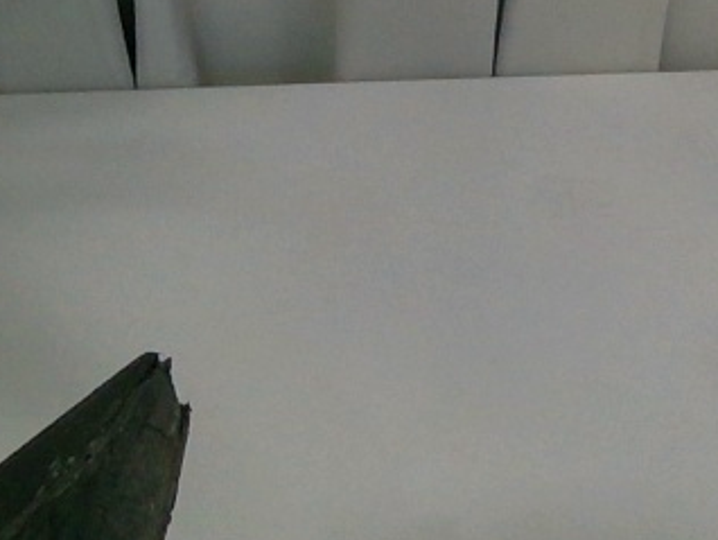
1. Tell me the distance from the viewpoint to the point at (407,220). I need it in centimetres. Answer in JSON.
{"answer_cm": 44.7}
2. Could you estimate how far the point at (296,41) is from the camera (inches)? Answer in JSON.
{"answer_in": 21.7}
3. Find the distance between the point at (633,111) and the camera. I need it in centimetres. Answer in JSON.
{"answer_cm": 52.7}
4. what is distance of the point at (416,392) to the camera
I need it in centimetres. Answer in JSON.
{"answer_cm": 35.6}
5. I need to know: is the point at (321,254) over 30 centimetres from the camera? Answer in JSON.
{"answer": true}
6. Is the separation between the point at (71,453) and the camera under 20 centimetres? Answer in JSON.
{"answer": true}
